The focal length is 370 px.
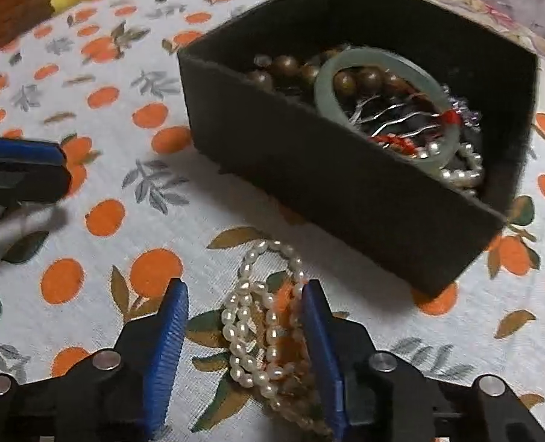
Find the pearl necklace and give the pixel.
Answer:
(264, 328)

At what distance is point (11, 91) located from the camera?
0.21m

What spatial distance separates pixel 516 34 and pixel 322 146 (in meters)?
1.19

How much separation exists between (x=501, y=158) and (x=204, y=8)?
24.8 centimetres

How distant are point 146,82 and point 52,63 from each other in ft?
0.32

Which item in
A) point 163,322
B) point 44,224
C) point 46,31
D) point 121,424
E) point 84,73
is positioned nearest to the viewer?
point 121,424

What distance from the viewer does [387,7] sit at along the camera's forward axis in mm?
178

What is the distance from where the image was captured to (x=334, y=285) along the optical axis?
0.458 ft

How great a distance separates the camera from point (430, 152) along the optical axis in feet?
0.52

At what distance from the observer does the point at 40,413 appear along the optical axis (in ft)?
0.20

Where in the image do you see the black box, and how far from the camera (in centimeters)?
(342,178), 12.1 centimeters

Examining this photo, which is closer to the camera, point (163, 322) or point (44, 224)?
point (163, 322)

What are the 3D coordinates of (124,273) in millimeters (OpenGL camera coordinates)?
(-59, -22, -140)

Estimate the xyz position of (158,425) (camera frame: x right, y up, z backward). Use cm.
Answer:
(-2.4, -4.6, -7.1)

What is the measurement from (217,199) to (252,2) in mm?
204

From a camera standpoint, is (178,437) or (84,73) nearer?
(178,437)

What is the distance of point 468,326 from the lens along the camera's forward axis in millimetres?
129

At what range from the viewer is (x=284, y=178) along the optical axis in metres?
0.14

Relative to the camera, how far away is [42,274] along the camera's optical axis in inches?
5.42
